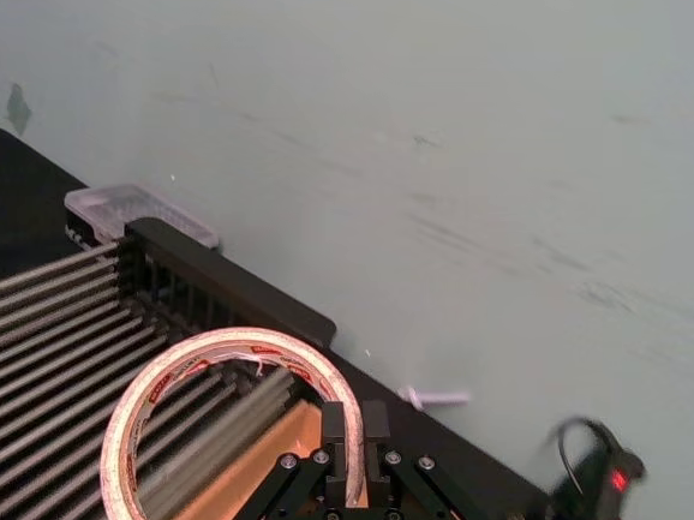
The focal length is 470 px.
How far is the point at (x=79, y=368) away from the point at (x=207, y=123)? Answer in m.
Approx. 0.264 m.
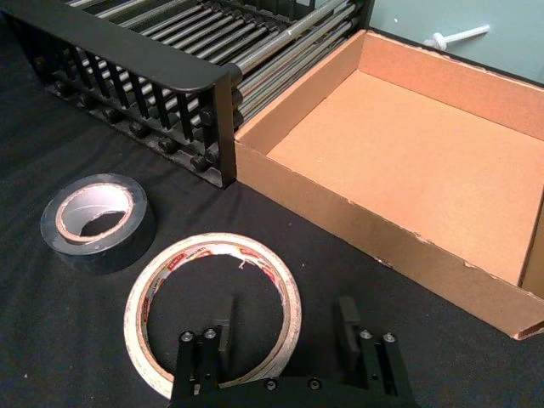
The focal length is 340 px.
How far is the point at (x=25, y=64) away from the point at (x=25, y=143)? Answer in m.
Approx. 0.129 m.
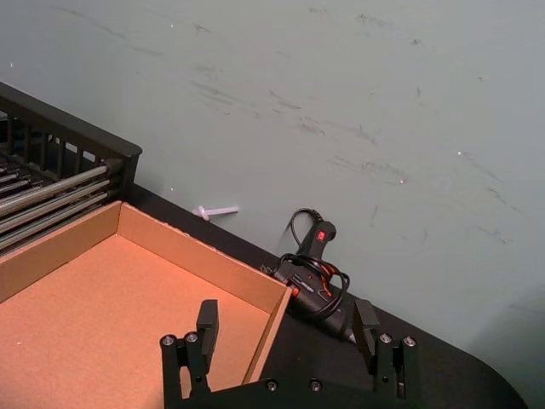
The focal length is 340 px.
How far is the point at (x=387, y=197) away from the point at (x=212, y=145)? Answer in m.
Approx. 0.219 m.
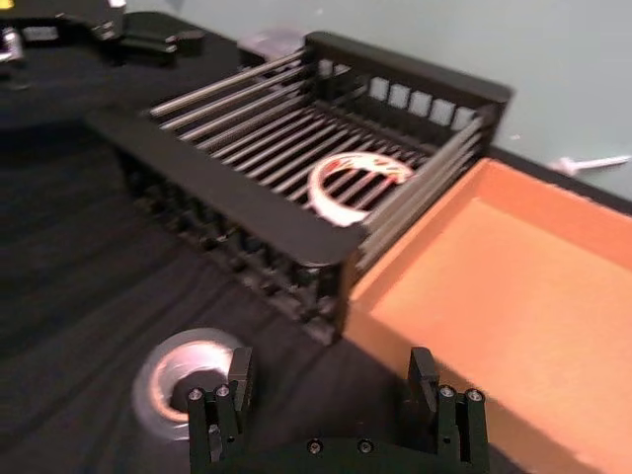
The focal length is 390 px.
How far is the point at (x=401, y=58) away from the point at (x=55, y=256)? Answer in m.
Approx. 0.338 m.
